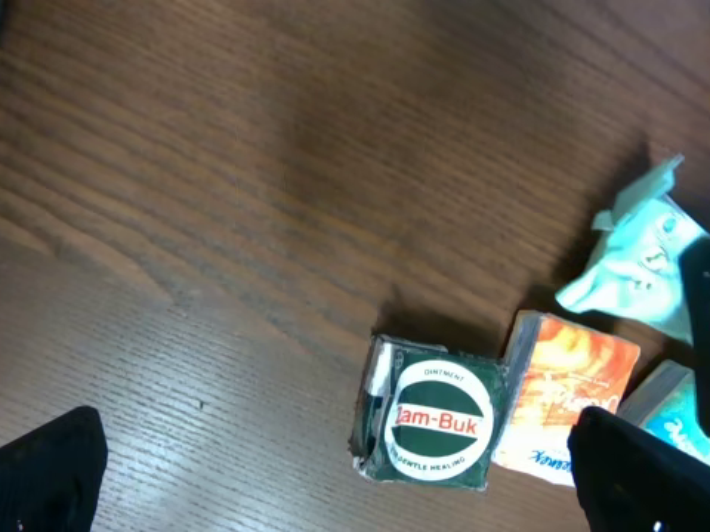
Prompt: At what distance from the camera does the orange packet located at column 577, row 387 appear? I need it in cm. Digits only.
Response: 22.5

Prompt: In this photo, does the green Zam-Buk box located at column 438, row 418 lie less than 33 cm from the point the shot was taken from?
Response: yes

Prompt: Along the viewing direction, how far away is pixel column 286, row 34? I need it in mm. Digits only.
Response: 230

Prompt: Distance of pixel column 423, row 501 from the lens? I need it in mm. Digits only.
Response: 248

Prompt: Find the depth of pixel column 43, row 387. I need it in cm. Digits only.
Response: 22.2

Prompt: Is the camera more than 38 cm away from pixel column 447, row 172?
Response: no

